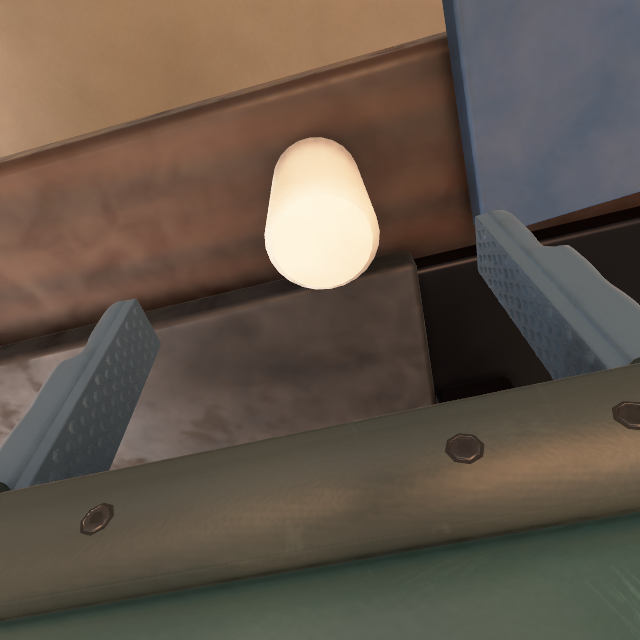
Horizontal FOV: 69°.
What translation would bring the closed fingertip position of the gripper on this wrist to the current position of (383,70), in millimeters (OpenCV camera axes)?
(41, -131, 113)

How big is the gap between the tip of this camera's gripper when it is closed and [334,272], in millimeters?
79

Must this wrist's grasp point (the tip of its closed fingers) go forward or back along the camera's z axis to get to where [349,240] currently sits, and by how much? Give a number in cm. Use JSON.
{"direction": "forward", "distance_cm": 6.8}

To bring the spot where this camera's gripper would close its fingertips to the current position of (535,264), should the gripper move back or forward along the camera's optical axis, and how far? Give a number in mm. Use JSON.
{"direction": "back", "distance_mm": 41}

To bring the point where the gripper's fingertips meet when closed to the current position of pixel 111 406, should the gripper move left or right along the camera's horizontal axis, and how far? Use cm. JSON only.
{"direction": "left", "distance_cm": 5.2}

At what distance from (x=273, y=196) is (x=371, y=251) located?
5.8 centimetres

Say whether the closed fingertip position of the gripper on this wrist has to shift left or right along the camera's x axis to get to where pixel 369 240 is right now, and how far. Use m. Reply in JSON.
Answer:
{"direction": "right", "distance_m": 0.028}

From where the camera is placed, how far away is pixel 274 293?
0.317 metres

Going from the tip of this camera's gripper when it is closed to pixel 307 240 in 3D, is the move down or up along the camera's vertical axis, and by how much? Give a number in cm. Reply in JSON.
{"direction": "up", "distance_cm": 2.6}

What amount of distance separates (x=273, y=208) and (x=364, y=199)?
0.139 feet

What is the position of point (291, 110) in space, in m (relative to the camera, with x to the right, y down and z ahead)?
(-0.017, -0.125, 0.275)

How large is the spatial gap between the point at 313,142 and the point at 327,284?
0.096m

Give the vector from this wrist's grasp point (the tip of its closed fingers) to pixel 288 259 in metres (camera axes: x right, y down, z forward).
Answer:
(-0.011, -0.018, 0.072)

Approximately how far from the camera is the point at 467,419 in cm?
6.2

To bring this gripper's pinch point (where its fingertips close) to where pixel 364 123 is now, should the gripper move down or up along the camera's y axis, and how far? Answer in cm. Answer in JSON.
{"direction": "up", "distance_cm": 10.8}

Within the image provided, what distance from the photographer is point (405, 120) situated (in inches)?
11.03

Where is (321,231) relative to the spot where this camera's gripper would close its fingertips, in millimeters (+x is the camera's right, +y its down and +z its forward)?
(5, -30, 65)

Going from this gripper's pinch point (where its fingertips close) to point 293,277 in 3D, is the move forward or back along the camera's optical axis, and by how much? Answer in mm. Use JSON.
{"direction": "forward", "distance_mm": 78}

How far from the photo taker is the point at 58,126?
3.136 feet

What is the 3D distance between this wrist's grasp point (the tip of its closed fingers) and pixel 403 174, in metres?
0.178
